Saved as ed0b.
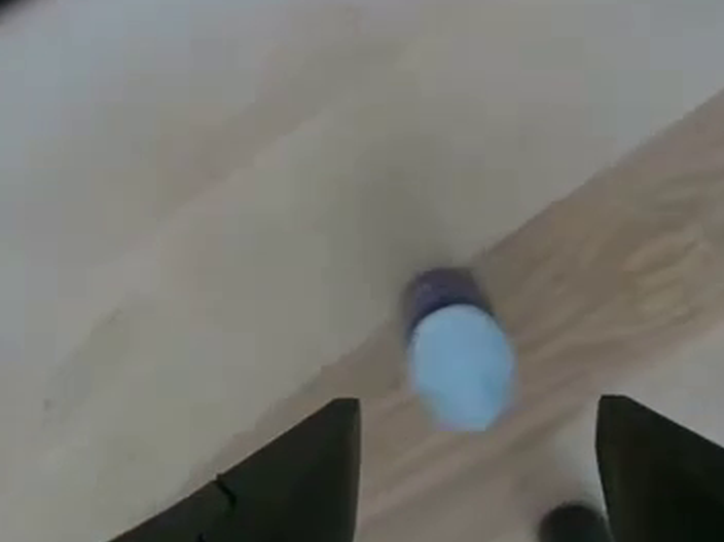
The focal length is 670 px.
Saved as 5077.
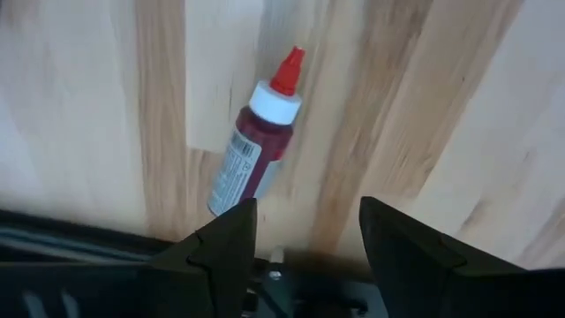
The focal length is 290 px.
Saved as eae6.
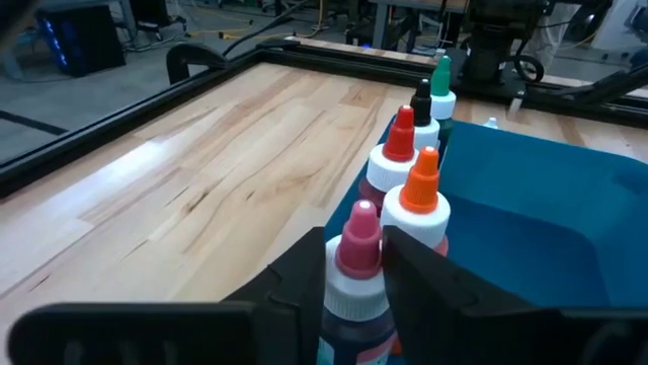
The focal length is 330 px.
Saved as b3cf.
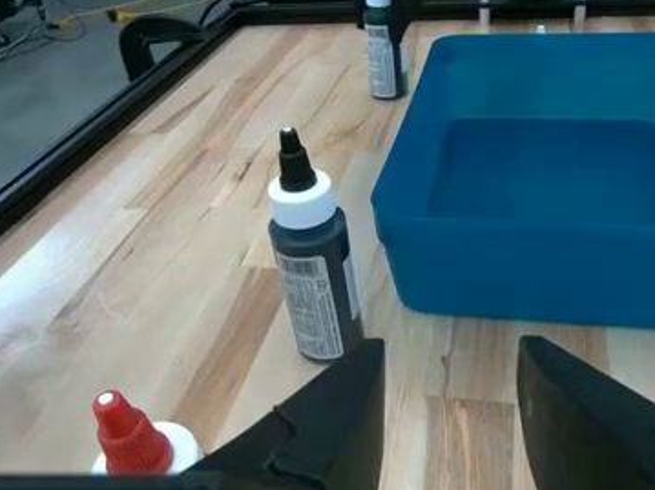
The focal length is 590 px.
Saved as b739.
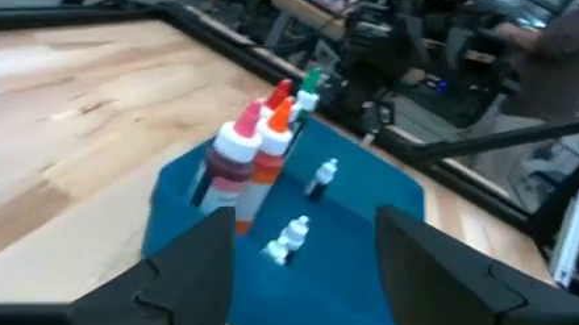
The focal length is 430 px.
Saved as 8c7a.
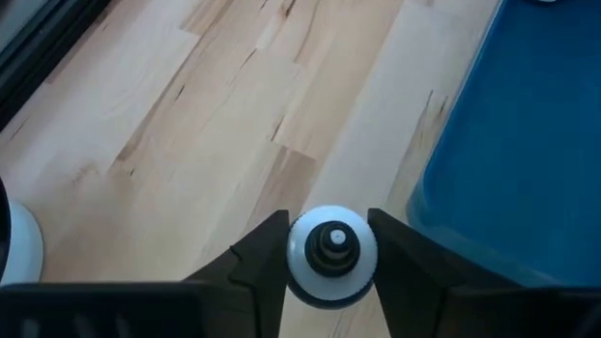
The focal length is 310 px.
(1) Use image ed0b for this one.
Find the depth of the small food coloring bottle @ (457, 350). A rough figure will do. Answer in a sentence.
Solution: That's 11 centimetres.
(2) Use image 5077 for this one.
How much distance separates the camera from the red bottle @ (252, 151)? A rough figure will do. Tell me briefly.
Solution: 16 centimetres from the camera.
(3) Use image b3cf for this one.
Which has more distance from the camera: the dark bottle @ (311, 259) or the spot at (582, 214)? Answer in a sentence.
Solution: The spot at (582, 214) is farther.
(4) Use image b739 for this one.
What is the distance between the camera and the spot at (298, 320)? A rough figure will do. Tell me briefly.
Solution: Maybe 25 centimetres.
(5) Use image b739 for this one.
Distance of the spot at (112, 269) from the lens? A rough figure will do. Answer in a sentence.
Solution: The camera is 26 centimetres from the spot at (112, 269).
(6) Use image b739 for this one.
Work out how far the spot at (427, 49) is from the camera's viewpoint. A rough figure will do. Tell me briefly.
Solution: 53 centimetres.
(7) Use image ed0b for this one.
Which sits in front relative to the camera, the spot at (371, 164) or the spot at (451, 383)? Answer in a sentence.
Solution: The spot at (451, 383) is the nearer one.
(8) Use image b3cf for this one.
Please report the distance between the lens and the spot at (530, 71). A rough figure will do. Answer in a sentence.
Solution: That's 46 centimetres.
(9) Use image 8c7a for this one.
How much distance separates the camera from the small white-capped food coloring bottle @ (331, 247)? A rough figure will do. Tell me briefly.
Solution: Somewhere near 9 centimetres.
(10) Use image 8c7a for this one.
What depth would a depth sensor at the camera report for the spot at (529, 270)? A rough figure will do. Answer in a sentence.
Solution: I'd say 17 centimetres.
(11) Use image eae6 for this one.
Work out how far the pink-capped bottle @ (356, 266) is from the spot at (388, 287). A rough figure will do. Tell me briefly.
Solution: Straight line: 1 centimetre.
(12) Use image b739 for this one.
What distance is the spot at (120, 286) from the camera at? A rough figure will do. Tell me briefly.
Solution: About 6 centimetres.
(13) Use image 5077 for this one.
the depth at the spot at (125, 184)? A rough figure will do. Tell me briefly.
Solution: Around 23 centimetres.
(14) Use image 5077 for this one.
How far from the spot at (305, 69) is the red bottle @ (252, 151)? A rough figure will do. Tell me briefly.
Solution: About 6 centimetres.
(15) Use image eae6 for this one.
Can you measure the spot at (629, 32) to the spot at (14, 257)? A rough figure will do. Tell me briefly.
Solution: Close to 504 centimetres.
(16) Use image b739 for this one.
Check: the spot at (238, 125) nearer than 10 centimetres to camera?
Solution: Nope.
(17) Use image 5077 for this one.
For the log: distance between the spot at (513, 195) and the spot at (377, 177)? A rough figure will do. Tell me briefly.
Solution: Around 10 centimetres.
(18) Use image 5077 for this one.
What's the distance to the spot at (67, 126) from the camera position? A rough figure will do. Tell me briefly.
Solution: Maybe 21 centimetres.
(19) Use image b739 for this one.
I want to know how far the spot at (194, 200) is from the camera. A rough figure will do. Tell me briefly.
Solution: 28 centimetres, roughly.
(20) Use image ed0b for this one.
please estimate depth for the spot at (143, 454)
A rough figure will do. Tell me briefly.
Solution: Looks like 16 centimetres.
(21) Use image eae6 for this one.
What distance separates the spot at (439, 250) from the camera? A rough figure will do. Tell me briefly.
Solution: 13 centimetres.
